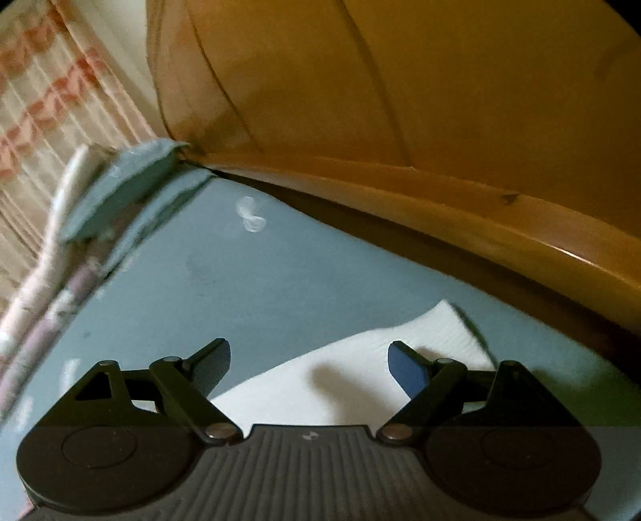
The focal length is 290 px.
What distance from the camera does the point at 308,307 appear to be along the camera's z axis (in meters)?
0.209

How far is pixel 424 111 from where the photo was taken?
4.64 inches

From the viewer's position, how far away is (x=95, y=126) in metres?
1.513

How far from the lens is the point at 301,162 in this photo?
259 millimetres

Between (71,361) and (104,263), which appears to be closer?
(71,361)

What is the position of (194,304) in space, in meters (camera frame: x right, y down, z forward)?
(-0.125, 0.032, 0.304)

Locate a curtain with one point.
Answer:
[48,92]

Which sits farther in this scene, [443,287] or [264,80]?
[264,80]

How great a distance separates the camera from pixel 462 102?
0.318 feet

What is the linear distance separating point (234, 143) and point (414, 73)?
1.171ft

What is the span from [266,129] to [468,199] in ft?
0.748

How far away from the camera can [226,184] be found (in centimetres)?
54.2

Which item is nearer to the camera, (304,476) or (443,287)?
(304,476)

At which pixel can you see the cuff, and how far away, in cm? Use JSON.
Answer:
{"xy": [361, 373], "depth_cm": 15.0}

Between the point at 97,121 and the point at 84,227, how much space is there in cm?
159.5

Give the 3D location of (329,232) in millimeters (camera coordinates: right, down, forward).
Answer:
(17, -37, 254)

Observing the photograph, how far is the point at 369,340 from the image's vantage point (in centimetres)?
16.0

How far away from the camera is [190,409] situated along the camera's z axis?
0.064 metres

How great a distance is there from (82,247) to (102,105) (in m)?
1.591

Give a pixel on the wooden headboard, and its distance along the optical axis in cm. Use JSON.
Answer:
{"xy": [401, 100], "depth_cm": 12.4}
